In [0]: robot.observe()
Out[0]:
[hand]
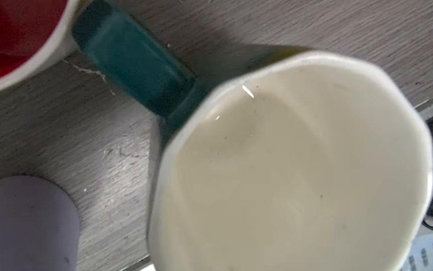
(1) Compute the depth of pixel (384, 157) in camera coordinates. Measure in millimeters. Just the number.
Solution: 109
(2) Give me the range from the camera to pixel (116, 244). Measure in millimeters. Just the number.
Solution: 209
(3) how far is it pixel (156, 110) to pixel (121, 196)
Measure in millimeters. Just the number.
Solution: 125
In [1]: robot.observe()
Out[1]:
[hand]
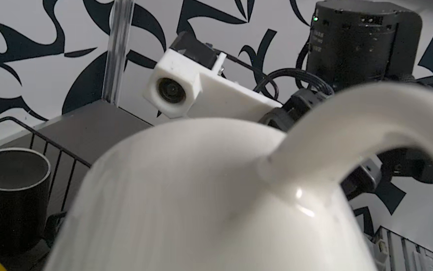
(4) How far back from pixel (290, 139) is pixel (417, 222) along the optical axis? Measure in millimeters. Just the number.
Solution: 647
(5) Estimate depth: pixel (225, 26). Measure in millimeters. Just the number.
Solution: 728
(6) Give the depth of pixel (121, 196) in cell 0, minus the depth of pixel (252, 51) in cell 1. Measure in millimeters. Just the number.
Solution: -523
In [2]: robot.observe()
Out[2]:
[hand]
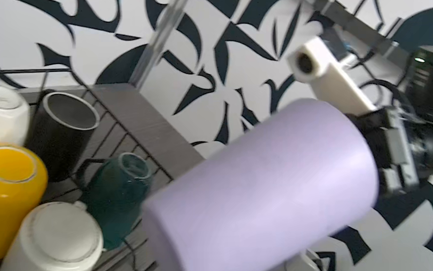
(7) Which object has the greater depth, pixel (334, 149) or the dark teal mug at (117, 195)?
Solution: dark teal mug at (117, 195)
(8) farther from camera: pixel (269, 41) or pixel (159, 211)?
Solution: pixel (269, 41)
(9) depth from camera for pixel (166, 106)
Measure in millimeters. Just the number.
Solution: 972
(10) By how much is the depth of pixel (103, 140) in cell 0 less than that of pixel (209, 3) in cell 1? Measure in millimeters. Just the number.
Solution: 536
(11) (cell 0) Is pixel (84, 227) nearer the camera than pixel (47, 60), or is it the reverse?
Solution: pixel (47, 60)
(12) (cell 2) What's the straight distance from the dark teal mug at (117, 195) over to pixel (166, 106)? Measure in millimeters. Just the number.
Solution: 580
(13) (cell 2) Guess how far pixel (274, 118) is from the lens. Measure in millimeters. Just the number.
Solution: 220
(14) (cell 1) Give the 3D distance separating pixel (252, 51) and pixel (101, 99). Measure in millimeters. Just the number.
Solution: 434
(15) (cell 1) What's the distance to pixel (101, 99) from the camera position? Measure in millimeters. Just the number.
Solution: 887
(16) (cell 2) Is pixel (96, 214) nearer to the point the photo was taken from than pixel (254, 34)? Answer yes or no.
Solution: Yes.
